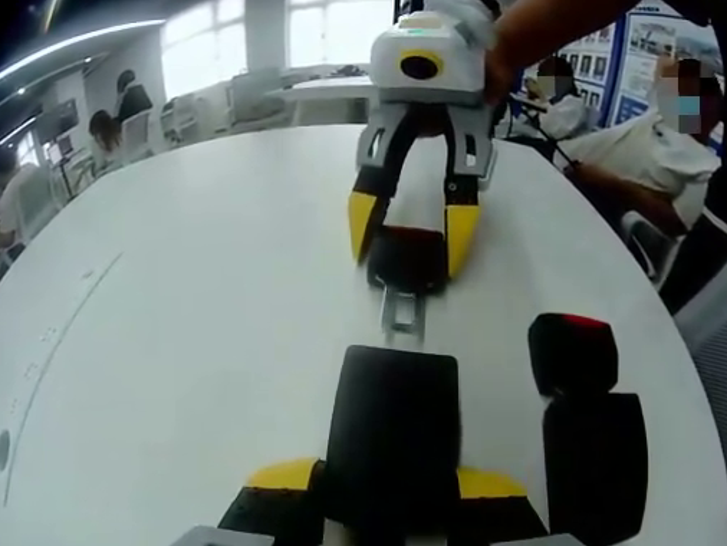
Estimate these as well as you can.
I want the one farther from the camera, point [453, 170] or point [516, 453].
Answer: point [453, 170]
I want the one farther from the camera, point [323, 128] or point [344, 532].
Answer: point [323, 128]
I want the one farther from the camera, point [318, 367] or point [352, 88].
Answer: point [352, 88]
What's the distance from my viewpoint to point [134, 449] in inches?
Answer: 4.3
I need the actual distance from point [516, 453] to point [323, 128], not the on-screen one. I need it in inches.
Answer: 23.7
